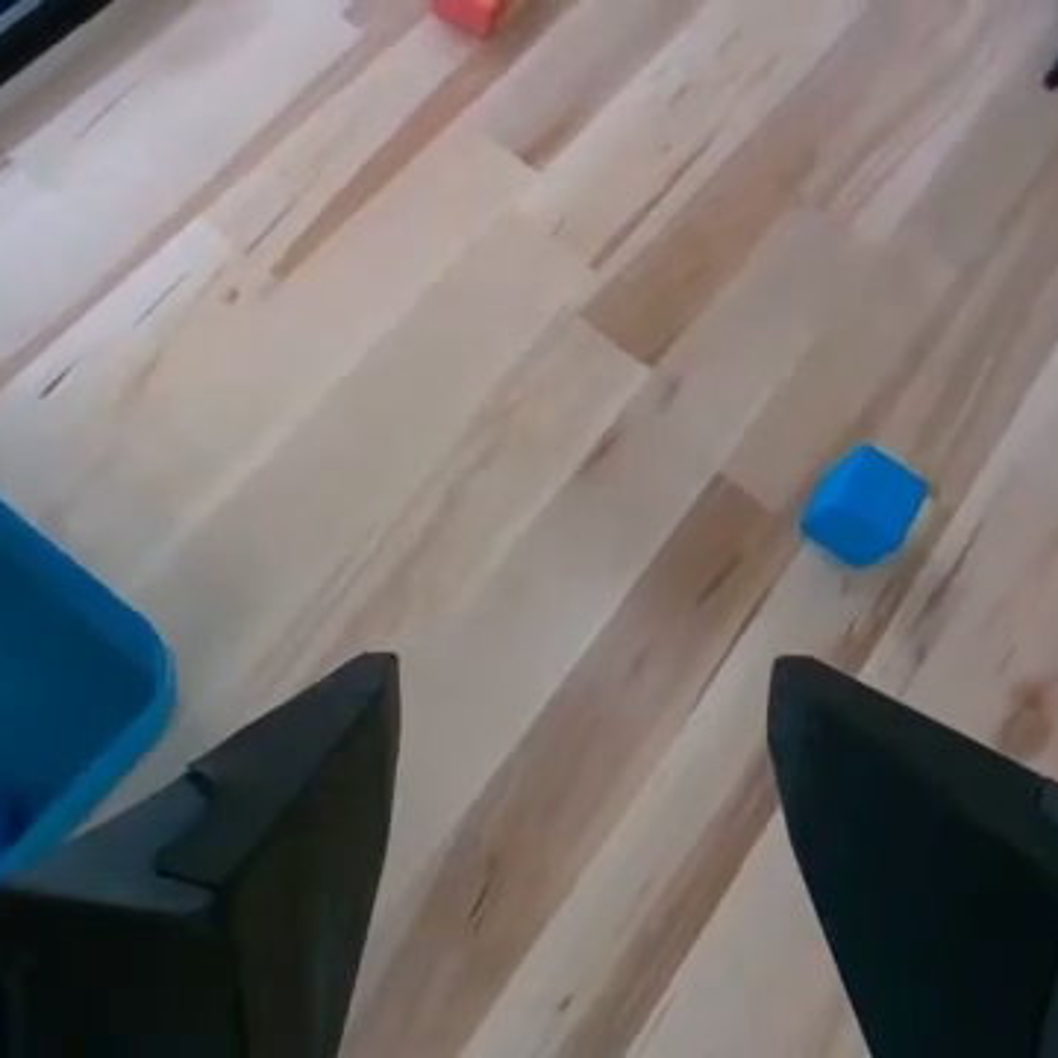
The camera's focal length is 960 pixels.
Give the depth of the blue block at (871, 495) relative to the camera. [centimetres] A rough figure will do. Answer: About 35 cm.
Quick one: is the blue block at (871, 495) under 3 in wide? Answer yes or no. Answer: Yes.
